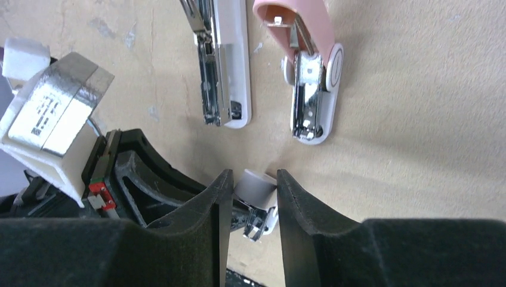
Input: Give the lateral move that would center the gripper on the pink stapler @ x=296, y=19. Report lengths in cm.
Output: right 1.6 cm
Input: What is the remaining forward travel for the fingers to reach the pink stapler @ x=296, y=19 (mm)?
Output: 17 mm
